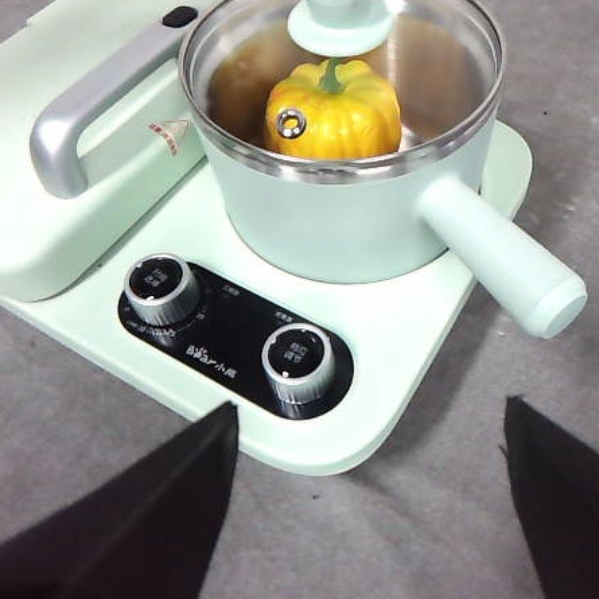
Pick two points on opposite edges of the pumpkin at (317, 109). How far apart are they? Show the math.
True size ≈ 7.6 cm
Edge pixels: (265, 109), (400, 109)
Apparent size = 400 − 265 = 135 px
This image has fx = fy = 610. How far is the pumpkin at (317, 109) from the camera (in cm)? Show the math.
Depth = focal length × true size ÷ apparent size = 610 × 7.6 ÷ 135 = 34.3 cm
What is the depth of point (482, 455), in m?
0.328
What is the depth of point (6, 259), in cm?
30.5
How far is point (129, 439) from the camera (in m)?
0.337
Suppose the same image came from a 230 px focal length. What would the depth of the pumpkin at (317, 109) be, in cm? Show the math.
Depth = focal length × true size ÷ apparent size = 230 × 7.6 ÷ 135 = 12.9 cm
